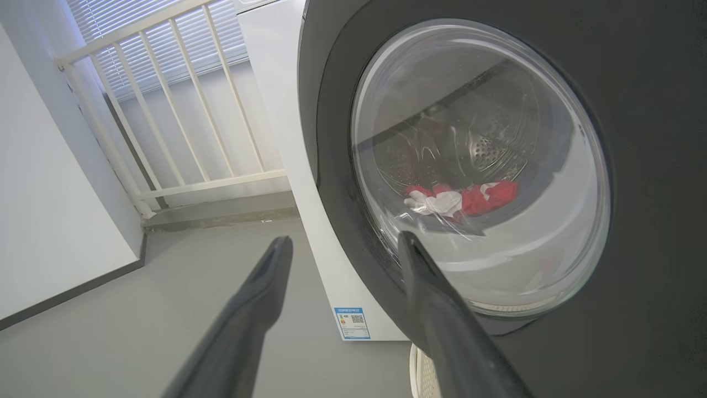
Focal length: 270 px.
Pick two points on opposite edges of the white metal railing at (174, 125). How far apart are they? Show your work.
Real size ~ 69.7 cm
Endpoints: (133, 23), (200, 189)
Apparent size = sqrt((200 - 133)**2 + (189 - 23)**2) = 179 px
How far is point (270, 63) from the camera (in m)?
0.380
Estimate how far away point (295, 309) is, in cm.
75.1
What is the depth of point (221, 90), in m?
1.053
